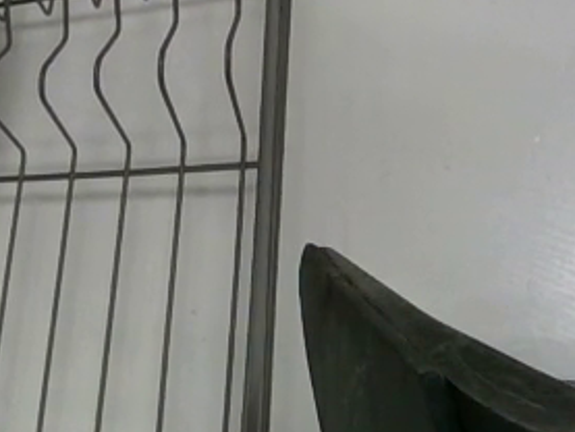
Under 19 centimeters from the camera, point 275,268? (Y/N)

N.

Work out how far point 291,420 is from the camera's viewpoint. Round it. Answer in a sentence.

The estimated depth of point 291,420 from the camera is 36 centimeters.

Compare the depth of point 21,28 and point 312,298; which is closer to the camera? Answer in a sentence.

Out of point 21,28 and point 312,298, closest to the camera is point 312,298.

How much is the distance from point 312,298 to point 501,46? Round it. Answer in a sentence.

A straight line from point 312,298 to point 501,46 would be 28 centimeters long.

Can you measure point 21,28 to point 131,106? Round it. Answer in a sentence.

The actual distance between point 21,28 and point 131,106 is close to 10 centimeters.

I need the actual distance from point 275,268 to point 291,420, not the on-screen one. Round it. Answer in a sentence.

The distance of point 275,268 from point 291,420 is about 6 centimeters.

